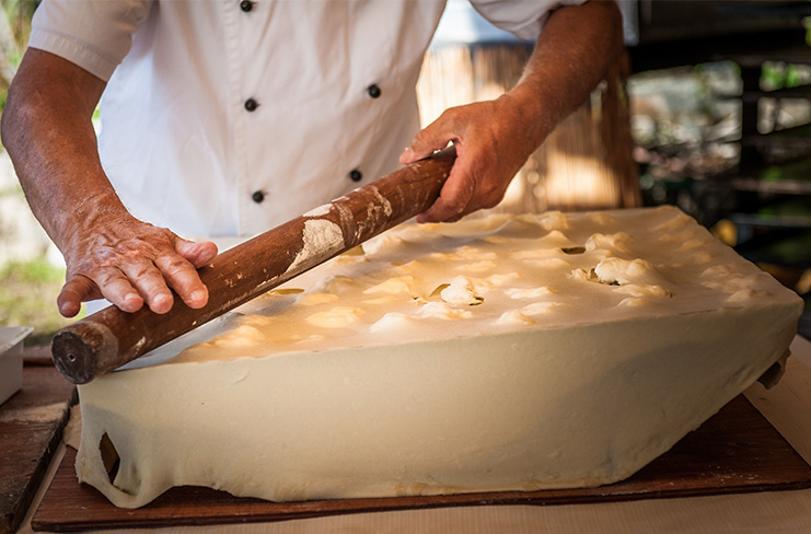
Between the spot at [394, 84] and the spot at [658, 349], the more distant from the lens is the spot at [394, 84].
The camera's distance to the wooden rolling pin comes out to 922 millimetres.
The wooden rolling pin located at [255, 268] lies at a distance from the spot at [394, 84] of about 393 millimetres.
Seen from the camera, the spot at [529, 443] lies at a depth of 905 millimetres.
The distance from the spot at [381, 257] to the spot at [529, 443] is 237 millimetres.
The spot at [381, 257] is at a depth of 1068 millimetres.
